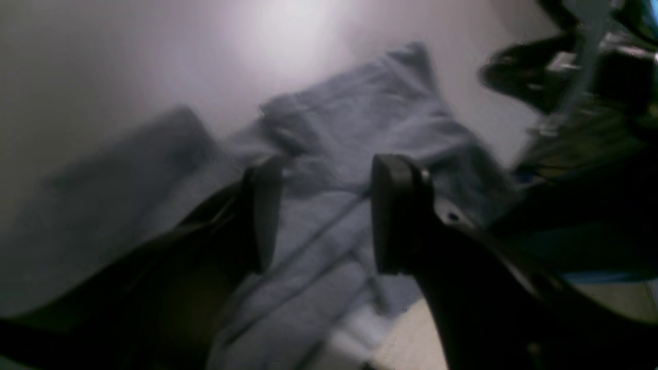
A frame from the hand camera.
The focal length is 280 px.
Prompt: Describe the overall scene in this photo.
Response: A crumpled grey-blue fabric item lies on a pale, smooth surface, with two dark gripper fingers reaching in from the bottom of the frame. Dark, blurry equipment with metallic parts fills the upper right, and a blurred dark blue shape sits below it. The image is soft and rather dimly lit.

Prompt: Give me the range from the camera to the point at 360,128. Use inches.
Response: Close to 11.0 inches.

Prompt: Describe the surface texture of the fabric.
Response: It looks soft and matte, with creases and folds running across it.

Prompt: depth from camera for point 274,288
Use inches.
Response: The depth is 8.1 inches.

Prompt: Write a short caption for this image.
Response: A dark two-fingered gripper hovers over rumpled grey-blue fabric on a pale surface.

